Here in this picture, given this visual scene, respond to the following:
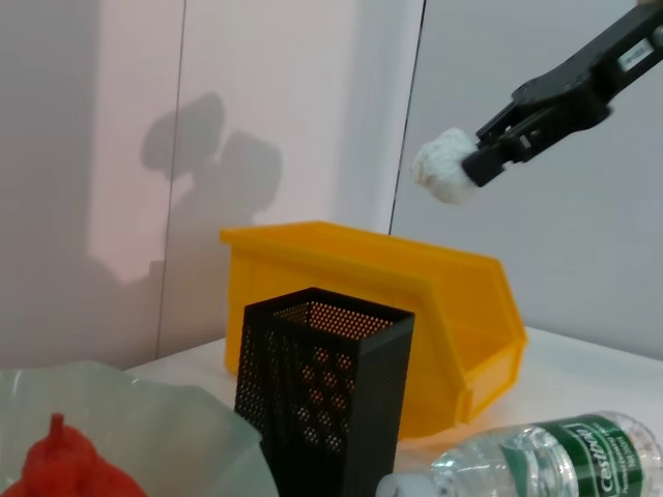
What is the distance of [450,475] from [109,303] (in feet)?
1.023

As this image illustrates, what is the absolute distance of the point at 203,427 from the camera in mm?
327

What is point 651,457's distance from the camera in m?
0.363

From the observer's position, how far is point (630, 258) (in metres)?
0.726

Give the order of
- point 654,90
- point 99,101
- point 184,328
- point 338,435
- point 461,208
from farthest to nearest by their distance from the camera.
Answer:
point 461,208
point 654,90
point 184,328
point 99,101
point 338,435

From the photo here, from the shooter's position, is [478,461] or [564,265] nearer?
[478,461]

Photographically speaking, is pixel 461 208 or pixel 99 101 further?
pixel 461 208

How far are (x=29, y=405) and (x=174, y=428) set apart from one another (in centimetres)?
8.1

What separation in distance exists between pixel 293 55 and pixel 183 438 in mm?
421

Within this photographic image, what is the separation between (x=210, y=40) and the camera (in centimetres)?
53.6

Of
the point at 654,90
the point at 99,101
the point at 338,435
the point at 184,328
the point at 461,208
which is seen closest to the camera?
the point at 338,435

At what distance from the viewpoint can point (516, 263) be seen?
0.785 meters

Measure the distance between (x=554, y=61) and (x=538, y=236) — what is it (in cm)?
20.5

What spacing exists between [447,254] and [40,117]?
321 mm

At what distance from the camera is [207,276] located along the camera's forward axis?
1.949 feet

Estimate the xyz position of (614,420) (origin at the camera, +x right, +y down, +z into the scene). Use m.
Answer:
(0.170, 0.100, 0.374)

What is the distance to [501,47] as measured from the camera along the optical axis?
30.06 inches

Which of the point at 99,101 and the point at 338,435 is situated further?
the point at 99,101

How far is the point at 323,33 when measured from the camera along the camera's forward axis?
661mm

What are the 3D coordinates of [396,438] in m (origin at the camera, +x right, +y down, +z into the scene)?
(0.041, 0.107, 0.363)

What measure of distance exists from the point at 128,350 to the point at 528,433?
1.101 feet

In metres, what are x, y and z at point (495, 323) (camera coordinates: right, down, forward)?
(0.136, 0.058, 0.505)

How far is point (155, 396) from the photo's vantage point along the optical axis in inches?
13.67
